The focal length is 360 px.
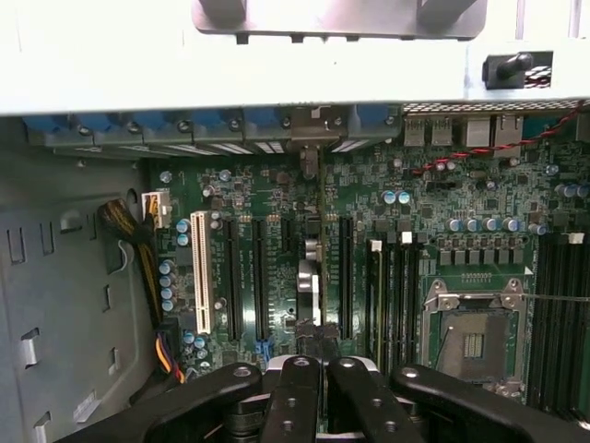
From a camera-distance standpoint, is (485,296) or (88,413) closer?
(88,413)

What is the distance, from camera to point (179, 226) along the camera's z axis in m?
0.252

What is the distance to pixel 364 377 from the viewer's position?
0.101 metres

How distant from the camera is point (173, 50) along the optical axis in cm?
10.0

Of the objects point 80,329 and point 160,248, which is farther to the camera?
point 160,248

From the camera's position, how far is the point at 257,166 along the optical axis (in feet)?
0.835

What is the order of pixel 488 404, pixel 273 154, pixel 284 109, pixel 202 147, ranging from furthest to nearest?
pixel 273 154
pixel 202 147
pixel 284 109
pixel 488 404

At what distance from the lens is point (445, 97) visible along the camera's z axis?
0.337 ft

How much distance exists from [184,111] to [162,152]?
0.227 feet

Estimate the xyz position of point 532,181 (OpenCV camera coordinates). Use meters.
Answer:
(0.169, -0.032, 0.255)

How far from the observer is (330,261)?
0.261 m

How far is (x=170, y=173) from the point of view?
0.255m

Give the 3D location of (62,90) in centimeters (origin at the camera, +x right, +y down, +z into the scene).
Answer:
(-6.6, -3.8, 10.1)

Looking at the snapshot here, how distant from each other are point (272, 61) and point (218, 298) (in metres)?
0.199

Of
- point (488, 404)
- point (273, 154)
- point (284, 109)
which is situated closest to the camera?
point (488, 404)

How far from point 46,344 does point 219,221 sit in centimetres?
12.5

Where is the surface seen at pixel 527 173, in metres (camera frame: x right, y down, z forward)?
(0.165, -0.037, 0.254)

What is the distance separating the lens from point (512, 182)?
0.255 m

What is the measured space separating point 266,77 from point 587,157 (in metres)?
0.263

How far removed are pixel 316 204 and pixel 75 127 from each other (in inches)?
6.12

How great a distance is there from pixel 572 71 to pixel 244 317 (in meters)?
0.232

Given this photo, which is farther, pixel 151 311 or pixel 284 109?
pixel 151 311

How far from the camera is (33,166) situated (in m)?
0.151
